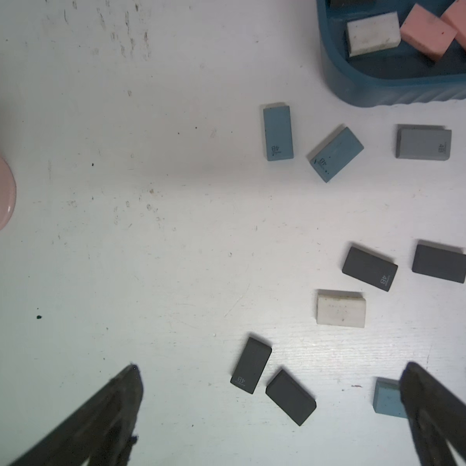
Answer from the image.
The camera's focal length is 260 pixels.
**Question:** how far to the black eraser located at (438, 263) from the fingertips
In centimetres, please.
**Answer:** 20.9 cm

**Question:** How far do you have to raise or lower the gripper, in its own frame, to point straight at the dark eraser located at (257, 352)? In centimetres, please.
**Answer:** Down by 12.2 cm

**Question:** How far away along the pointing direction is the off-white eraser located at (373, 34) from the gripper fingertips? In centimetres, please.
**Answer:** 21.7 cm

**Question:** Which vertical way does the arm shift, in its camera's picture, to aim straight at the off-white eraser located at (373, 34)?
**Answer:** Up

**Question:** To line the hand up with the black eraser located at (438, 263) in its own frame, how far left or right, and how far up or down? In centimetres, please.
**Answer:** Right by 15.1 cm and down by 4.5 cm

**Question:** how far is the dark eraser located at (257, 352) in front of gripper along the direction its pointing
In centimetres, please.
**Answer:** 11.1 cm

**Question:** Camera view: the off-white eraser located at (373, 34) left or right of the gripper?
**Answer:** Right

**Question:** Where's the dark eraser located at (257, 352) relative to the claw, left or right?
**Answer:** Left

